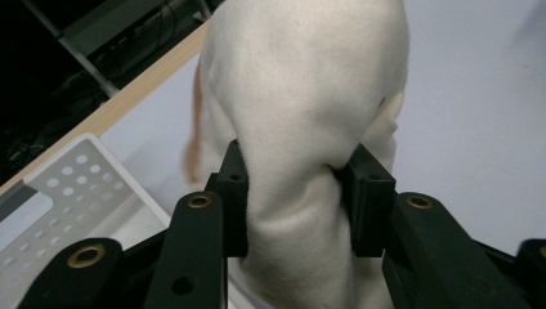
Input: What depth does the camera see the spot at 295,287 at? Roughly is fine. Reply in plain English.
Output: Depth: 8 centimetres.
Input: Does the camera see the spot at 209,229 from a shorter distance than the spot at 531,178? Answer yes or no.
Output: Yes.
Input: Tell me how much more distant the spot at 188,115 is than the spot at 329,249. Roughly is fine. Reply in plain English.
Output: Approximately 27 centimetres.
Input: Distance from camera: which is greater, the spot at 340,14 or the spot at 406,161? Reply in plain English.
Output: The spot at 406,161, I'd say.
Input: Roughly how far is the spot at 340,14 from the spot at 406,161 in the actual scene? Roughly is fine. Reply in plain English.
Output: My estimate is 21 centimetres.
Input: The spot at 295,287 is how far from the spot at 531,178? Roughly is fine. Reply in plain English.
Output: Estimated: 23 centimetres.
